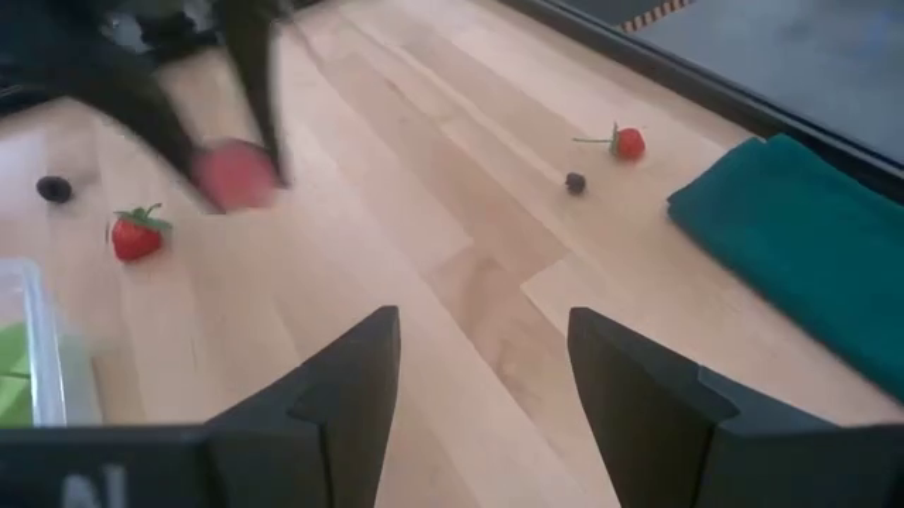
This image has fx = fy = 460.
Query: What's the offset between my fingertips and the small red berry seen at (x=629, y=141), per axis of my own frame?
1: right 12.9 cm, then up 1.2 cm, then forward 27.1 cm
2: left 12.9 cm, then up 1.2 cm, then forward 27.1 cm
Result: 1
